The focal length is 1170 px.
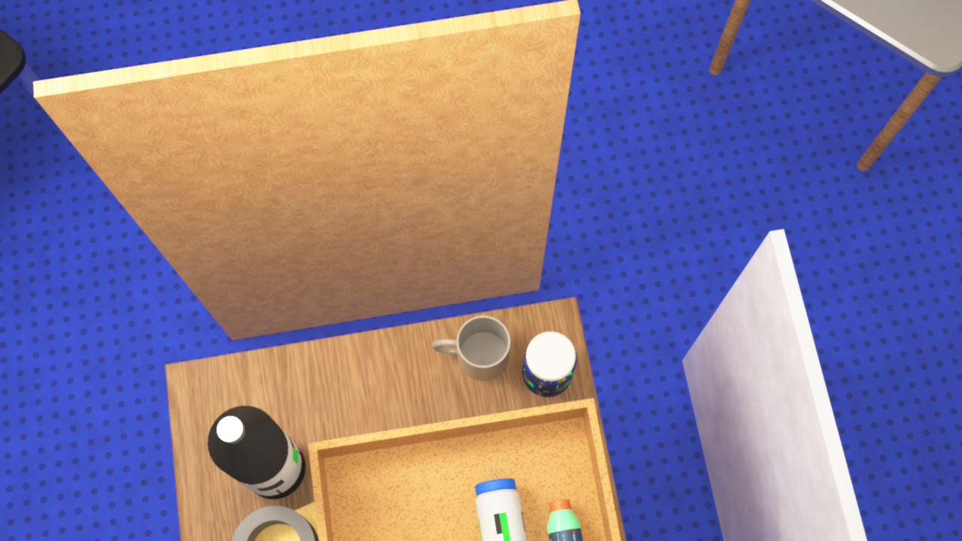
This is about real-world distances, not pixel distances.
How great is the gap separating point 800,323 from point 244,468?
2.514 ft

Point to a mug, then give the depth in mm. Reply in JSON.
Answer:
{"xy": [479, 348], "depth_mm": 1718}

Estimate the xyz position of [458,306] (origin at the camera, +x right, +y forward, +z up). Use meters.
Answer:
(-0.047, 2.404, -0.074)

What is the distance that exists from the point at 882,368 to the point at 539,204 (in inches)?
34.89

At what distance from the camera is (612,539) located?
1.562 m

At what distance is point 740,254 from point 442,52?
3.982 ft

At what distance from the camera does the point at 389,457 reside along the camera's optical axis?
5.478 feet

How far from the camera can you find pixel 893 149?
2.510m

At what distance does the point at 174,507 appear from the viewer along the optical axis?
2278 millimetres

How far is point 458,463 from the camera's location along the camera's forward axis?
1.667 metres

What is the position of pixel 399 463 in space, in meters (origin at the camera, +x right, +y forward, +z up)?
(-0.117, 1.667, -0.277)

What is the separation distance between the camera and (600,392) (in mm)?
2347

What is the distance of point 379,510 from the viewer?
1.646 meters

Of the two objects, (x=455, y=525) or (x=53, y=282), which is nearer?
(x=455, y=525)

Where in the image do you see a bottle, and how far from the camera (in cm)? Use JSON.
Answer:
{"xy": [563, 522], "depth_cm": 159.5}

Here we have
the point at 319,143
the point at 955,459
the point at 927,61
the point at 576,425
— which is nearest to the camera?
the point at 319,143

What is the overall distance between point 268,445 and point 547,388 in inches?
16.32

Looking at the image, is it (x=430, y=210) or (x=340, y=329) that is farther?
(x=340, y=329)

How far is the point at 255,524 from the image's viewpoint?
5.239 feet
